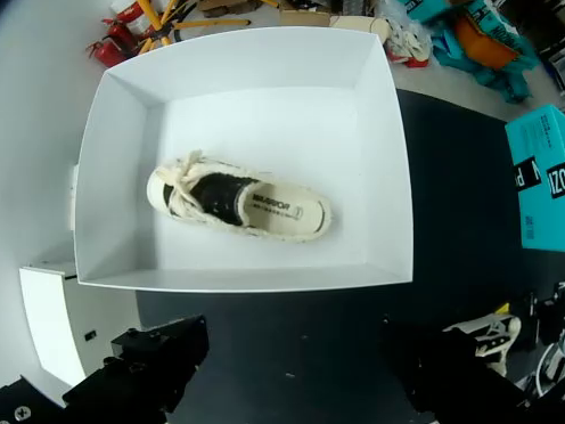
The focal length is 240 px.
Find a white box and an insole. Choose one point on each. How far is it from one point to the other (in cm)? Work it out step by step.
White box: pixel (294, 104), depth ≈ 34.2 cm
Insole: pixel (284, 210), depth ≈ 31.6 cm
Gap in the image plane ≈ 17.6 cm
Depth gap = 34.2 − 31.6 = 2.6 cm
Total distance = √(gap in the image plane² + depth gap²) = √(17.6² + 2.6²) = 17.8 cm
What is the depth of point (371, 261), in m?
0.327
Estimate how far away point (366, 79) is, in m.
0.275
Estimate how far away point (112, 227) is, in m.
0.278
